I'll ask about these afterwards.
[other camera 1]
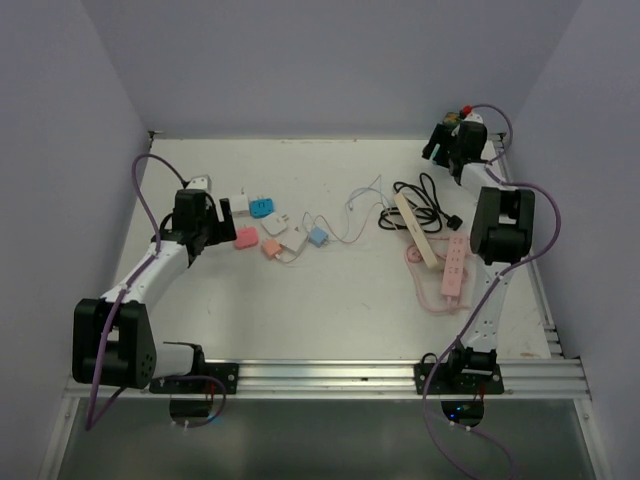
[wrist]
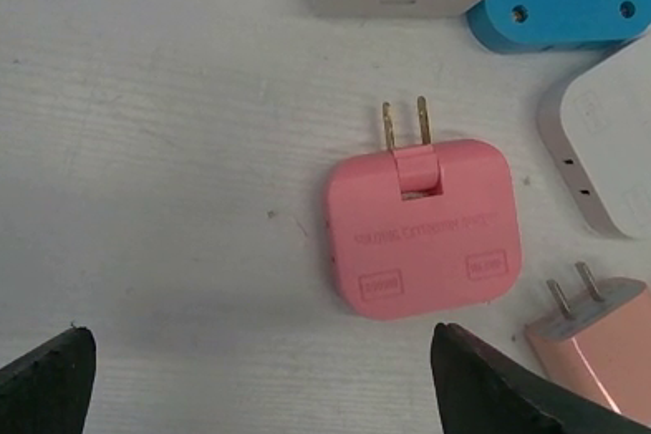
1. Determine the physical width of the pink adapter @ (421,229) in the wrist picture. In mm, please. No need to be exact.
Approx. 64 millimetres.
